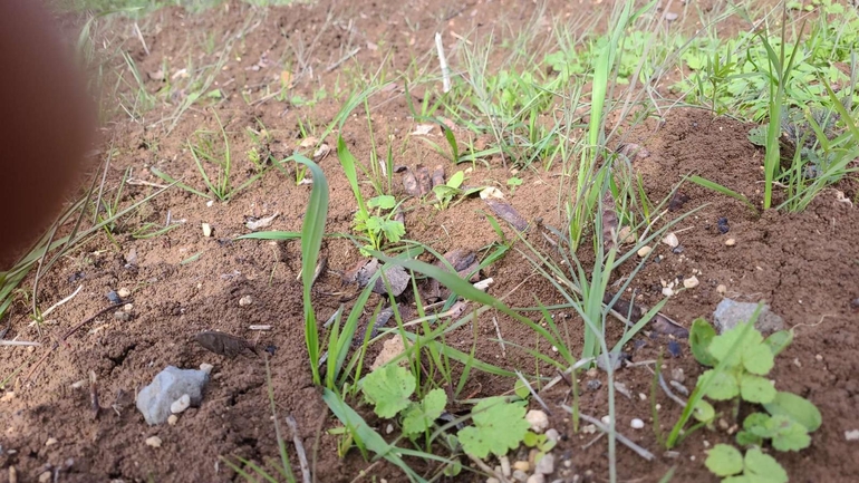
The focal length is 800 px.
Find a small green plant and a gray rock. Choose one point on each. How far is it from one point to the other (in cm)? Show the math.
Small green plant: pixel (399, 401), depth ≈ 51.5 cm
Gray rock: pixel (743, 315), depth ≈ 52.1 cm
Gap in the image plane ≈ 23.1 cm
Depth gap = 52.1 - 51.5 = 0.6 cm
Distance = sqrt(gap in the image plane^2 + depth gap^2) = sqrt(23.1^2 + 0.6^2) = 23.1 cm
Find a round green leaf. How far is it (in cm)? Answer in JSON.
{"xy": [795, 409], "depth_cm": 46.0}
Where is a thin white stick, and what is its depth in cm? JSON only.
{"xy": [443, 63], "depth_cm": 86.4}
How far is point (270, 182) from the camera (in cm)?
80.1
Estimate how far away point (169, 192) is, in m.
0.798
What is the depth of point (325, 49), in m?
1.170
